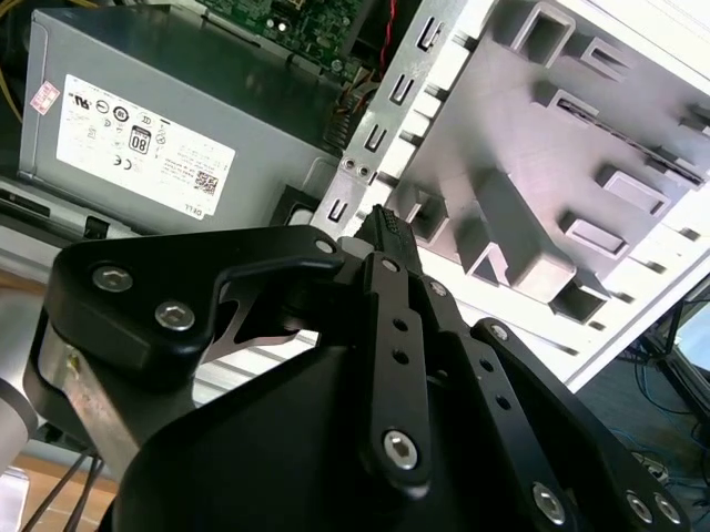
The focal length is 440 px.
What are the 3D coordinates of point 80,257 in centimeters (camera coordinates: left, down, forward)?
(4.9, -0.1, 7.8)

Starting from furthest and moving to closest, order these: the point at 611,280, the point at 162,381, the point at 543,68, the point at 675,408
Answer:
1. the point at 675,408
2. the point at 611,280
3. the point at 543,68
4. the point at 162,381

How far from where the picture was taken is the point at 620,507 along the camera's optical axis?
3.02 inches

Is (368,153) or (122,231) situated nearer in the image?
(368,153)

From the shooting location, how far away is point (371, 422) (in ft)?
0.22

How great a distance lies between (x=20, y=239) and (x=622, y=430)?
2.10 metres

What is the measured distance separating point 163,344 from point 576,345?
0.48 m

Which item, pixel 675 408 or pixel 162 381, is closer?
pixel 162 381

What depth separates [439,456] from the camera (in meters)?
0.08

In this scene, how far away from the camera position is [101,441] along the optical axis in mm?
73

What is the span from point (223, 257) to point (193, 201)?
13.5 centimetres

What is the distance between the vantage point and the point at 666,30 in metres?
0.30

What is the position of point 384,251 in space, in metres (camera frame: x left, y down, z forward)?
(-0.009, -0.004, 0.136)

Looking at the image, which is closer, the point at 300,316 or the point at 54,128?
the point at 300,316

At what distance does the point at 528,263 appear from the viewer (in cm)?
24.5

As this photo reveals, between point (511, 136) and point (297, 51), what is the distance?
0.17 m

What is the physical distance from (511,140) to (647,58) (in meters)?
0.10

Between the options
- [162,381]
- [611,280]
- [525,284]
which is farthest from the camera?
[611,280]

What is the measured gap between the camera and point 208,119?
0.20 metres

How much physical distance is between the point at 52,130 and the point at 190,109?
6.7cm

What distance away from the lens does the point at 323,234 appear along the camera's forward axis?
0.12 meters

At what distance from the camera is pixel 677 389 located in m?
1.03

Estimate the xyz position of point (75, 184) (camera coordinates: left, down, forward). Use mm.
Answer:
(137, -38, 214)
